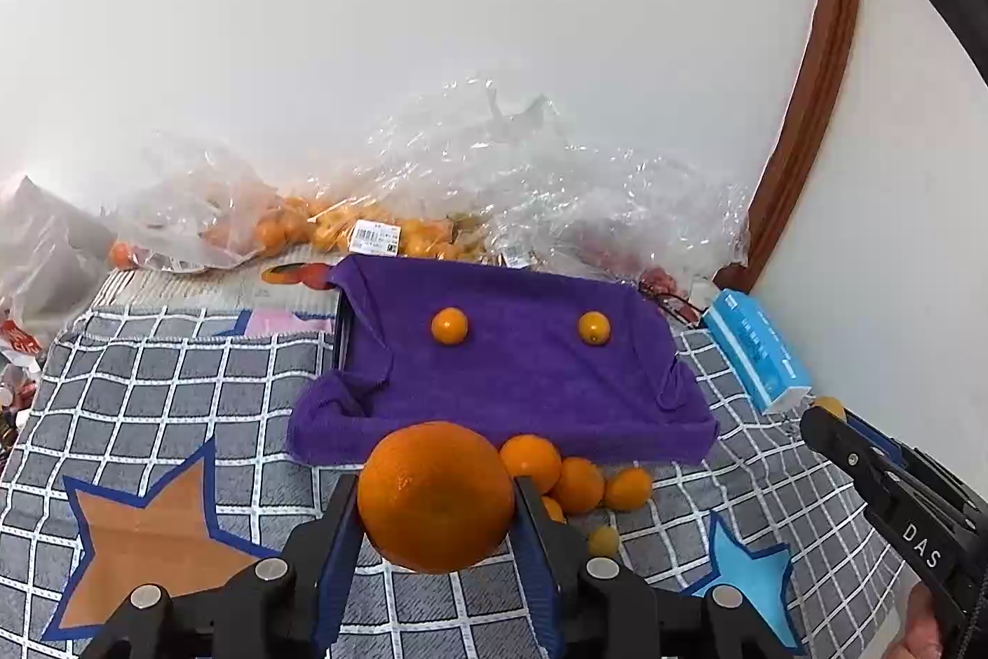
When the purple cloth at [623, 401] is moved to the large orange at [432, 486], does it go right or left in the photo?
Left
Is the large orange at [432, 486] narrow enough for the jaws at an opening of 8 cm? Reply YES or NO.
YES
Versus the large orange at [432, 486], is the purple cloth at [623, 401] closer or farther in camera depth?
Farther
